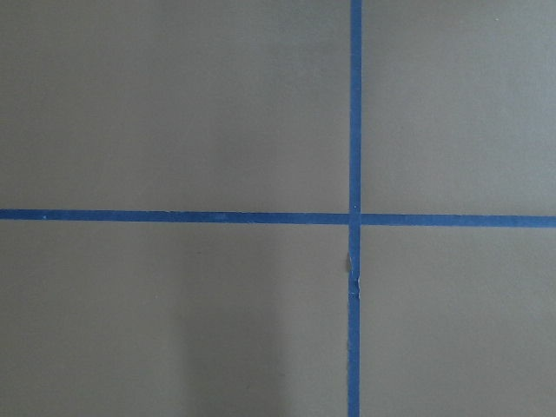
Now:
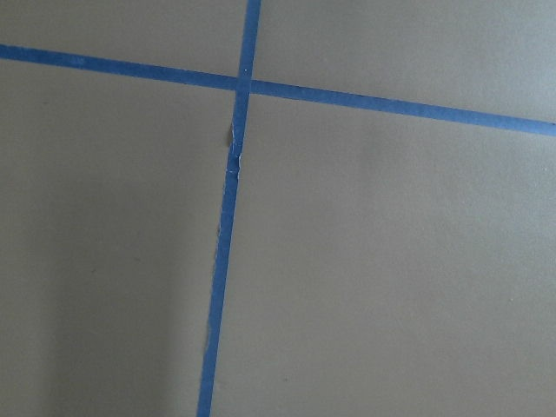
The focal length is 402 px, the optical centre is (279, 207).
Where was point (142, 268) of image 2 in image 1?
[286, 382]
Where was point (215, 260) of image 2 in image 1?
[346, 371]
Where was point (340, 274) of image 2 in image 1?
[460, 376]
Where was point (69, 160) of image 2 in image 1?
[221, 296]
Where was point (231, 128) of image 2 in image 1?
[348, 256]
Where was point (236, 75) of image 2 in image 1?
[348, 211]
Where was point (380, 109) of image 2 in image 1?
[477, 224]
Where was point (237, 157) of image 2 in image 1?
[356, 280]
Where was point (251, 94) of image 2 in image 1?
[362, 225]
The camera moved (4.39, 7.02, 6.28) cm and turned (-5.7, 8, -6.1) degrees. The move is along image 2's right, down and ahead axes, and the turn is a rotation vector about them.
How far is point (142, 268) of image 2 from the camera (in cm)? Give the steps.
Match in image 1: (286, 382)
Lens distortion: small
Corrected for the turn = (286, 382) rotated by (5.7, -8, 6.1) degrees = (214, 335)
Disparity in x = 214 - 142 = 72 px
Pixels from centre = 214 - 279 = -65 px
Depth = (focal length * move right - pixels from centre * move ahead) / disparity = (402 * 4.39 - (-65) * 6.28) / 72 = (1764.78 - (-408.2)) / 72 = 2172.98 / 72 = 30.2 cm
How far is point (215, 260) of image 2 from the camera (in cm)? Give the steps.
Match in image 1: (346, 371)
Lens distortion: small
Corrected for the turn = (346, 371) rotated by (5.7, -8, 6.1) degrees = (273, 328)
Disparity in y = 328 - 260 = 68 px
Pixels from centre = 328 - 207 = 121 px
Depth = (focal length * move down - pixels from centre * move ahead) / disparity = (402 * 7.02 - 121 * 6.28) / 68 = (2822.04 - 759.88) / 68 = 2062.16 / 68 = 30.3 cm
